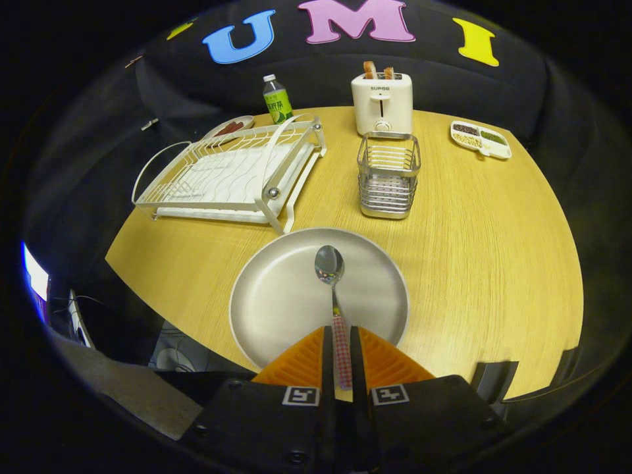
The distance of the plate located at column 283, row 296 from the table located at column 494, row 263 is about 26.6 cm.
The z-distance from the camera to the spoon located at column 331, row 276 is 23.0 cm.
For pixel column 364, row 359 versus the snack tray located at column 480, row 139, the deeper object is the snack tray located at column 480, row 139.
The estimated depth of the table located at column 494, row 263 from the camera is 19.9 cm.
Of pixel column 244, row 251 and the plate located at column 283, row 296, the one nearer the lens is the plate located at column 283, row 296.
